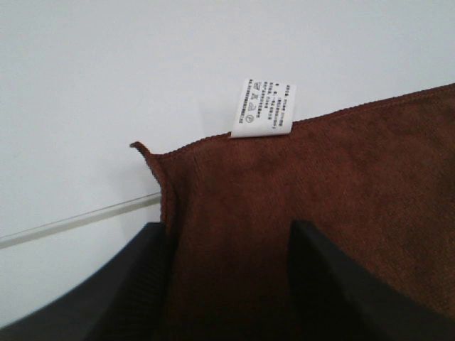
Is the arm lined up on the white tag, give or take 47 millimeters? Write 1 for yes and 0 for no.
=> 1
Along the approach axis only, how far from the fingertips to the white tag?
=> approx. 65 millimeters
